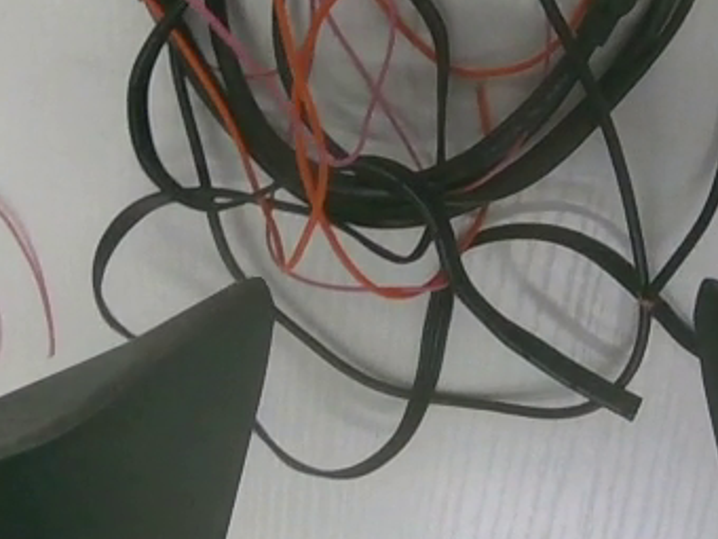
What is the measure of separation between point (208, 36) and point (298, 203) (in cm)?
5.2

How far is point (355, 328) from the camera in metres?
0.253

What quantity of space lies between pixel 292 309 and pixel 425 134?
0.071 meters

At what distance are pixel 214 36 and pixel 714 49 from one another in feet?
0.436

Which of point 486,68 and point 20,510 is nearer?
point 20,510

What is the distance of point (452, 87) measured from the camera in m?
0.217

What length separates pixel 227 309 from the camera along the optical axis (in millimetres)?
134

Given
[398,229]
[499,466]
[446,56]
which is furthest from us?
[499,466]

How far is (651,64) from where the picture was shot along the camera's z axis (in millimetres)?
196

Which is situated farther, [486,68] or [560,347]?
[560,347]

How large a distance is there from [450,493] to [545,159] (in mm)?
117

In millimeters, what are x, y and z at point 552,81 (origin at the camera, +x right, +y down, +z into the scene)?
(47, -46, 194)

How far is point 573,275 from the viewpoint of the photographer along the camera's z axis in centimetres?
22.6

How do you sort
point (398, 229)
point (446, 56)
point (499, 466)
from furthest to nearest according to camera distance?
point (499, 466), point (398, 229), point (446, 56)

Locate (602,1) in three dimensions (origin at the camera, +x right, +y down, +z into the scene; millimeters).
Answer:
(57, -63, 184)

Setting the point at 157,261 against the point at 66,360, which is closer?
the point at 157,261

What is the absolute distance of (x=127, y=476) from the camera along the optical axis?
0.329 ft

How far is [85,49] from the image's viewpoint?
248 millimetres

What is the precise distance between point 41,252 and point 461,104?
146 millimetres

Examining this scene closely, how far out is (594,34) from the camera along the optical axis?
0.188m

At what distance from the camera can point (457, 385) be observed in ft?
0.820

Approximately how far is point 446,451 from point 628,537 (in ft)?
0.204

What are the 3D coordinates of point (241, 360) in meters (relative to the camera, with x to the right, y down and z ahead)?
(-0.019, 0.015, 0.140)
